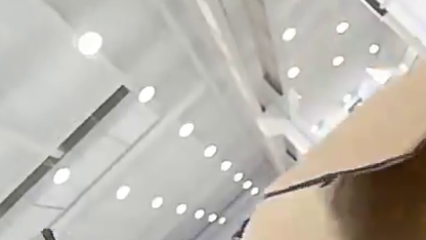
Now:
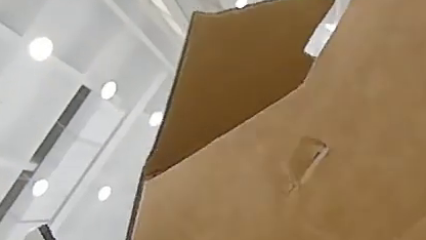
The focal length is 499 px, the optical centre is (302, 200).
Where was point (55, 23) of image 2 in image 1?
[108, 21]
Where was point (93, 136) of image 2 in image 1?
[123, 135]
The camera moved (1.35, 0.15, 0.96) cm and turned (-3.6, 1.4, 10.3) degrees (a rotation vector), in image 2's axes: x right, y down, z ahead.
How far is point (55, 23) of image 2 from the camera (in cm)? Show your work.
Same point in image 1: (108, 21)
Lens distortion: small
Corrected for the turn = (108, 21) rotated by (3.6, -1.4, -10.3) degrees = (56, 23)
Shift in x = 56 - 55 = 1 px, too small to triangulate
Depth ~ 467.6 cm
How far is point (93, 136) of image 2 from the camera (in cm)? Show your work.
Same point in image 1: (123, 135)
Lens distortion: small
Corrected for the turn = (123, 135) rotated by (3.6, -1.4, -10.3) degrees = (96, 137)
Shift in x = 96 - 93 = 3 px, too small to triangulate
Depth ~ 515.8 cm
